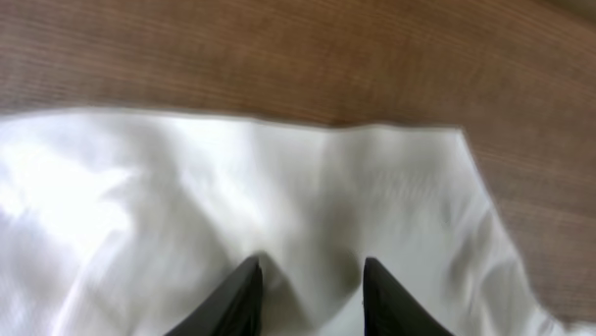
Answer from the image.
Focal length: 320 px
If you want to line up with the white cloth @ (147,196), is it a left or a right move?
=> left
In the wrist cam, what up/down offset separates the end effector's pointing axis from the white cloth, in centimeters?
=> up 2.3
